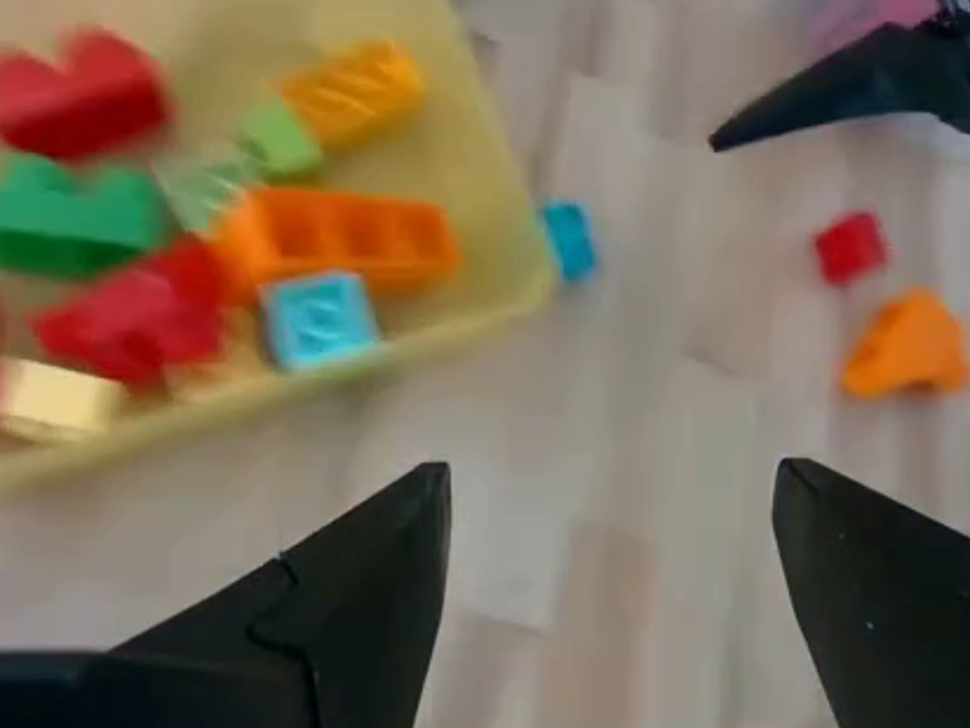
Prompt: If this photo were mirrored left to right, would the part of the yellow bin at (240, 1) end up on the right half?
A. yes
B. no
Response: A

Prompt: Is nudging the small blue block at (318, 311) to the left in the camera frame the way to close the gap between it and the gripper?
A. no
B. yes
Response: A

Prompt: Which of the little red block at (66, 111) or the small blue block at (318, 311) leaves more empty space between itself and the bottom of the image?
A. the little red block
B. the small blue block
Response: A

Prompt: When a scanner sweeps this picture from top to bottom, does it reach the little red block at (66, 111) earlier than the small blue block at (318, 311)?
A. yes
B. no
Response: A

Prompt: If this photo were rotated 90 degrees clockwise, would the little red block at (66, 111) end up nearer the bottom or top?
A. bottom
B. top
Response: B

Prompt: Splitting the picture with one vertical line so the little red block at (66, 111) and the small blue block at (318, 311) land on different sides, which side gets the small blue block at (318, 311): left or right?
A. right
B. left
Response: A

